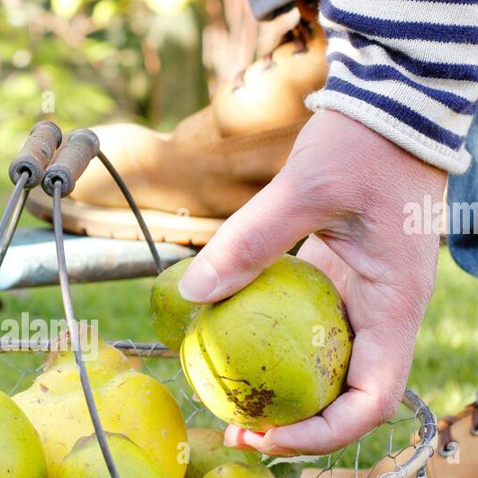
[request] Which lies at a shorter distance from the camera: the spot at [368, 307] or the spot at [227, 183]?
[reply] the spot at [368, 307]
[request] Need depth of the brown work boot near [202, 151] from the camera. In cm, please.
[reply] 111.4 cm
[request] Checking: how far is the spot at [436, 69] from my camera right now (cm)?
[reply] 73.0 cm
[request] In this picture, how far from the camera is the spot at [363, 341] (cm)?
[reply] 75.0 cm
